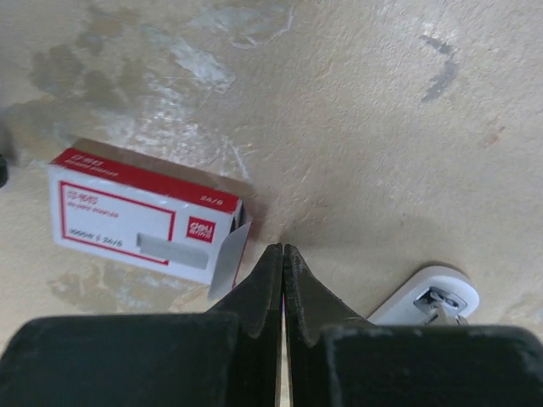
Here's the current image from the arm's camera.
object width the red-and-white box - 44 mm
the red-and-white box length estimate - 74 mm
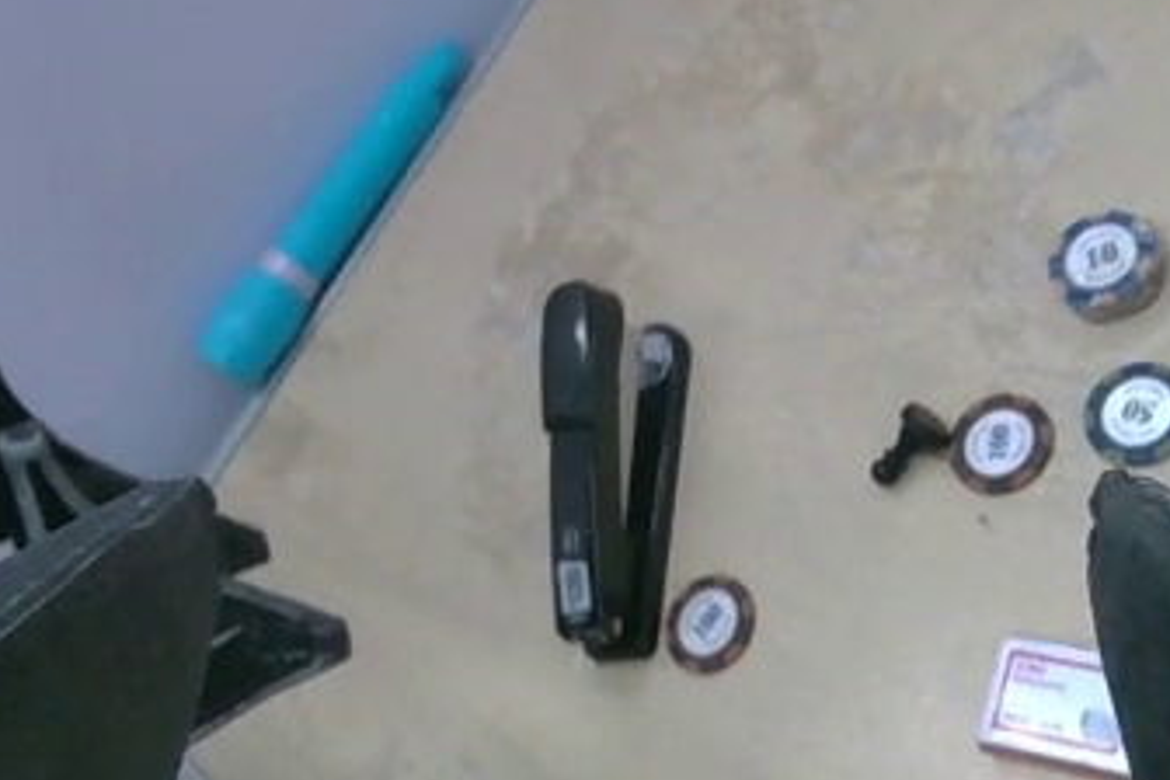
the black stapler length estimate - 148 mm
